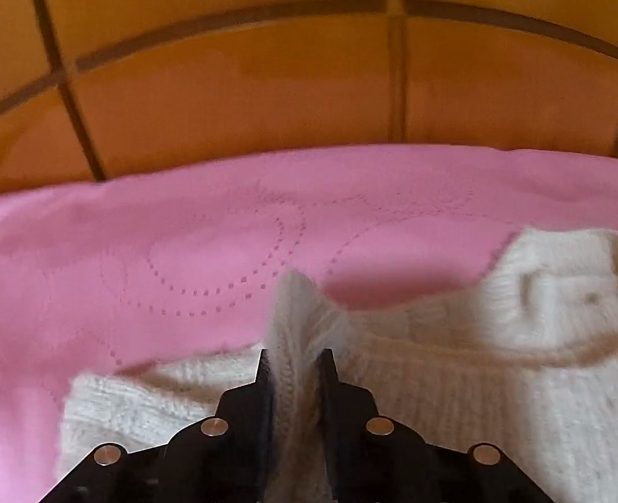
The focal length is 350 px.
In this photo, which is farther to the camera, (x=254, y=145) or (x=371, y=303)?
(x=254, y=145)

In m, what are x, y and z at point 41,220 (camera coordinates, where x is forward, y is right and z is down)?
(0.318, -0.309, -0.042)

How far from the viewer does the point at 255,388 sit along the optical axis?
9.2 cm

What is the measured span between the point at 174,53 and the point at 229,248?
241mm

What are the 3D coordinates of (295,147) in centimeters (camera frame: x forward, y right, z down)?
(39.1, -1.5, -12.0)

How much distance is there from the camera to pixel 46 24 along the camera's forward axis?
253mm

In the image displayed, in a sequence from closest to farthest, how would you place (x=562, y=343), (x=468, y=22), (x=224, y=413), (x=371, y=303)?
(x=224, y=413) → (x=562, y=343) → (x=371, y=303) → (x=468, y=22)

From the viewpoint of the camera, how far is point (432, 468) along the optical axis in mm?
60

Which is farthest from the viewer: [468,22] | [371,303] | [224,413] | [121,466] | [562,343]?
[468,22]

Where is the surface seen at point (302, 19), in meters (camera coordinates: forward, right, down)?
(0.298, -0.004, -0.236)

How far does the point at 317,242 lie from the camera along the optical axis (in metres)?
0.23

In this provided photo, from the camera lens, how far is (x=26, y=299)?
0.22 metres

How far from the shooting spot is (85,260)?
0.810 feet

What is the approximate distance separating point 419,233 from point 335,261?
0.06m

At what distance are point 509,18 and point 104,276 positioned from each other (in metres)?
0.49

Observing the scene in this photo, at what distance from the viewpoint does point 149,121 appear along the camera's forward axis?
357mm

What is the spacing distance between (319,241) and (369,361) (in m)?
0.12

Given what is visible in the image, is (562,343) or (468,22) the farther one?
(468,22)

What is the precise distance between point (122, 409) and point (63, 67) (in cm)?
40.0

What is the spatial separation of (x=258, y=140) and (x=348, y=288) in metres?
0.25

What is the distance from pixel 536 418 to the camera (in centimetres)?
10.4

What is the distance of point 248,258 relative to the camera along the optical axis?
9.03 inches

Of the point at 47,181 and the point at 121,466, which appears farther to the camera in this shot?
the point at 47,181
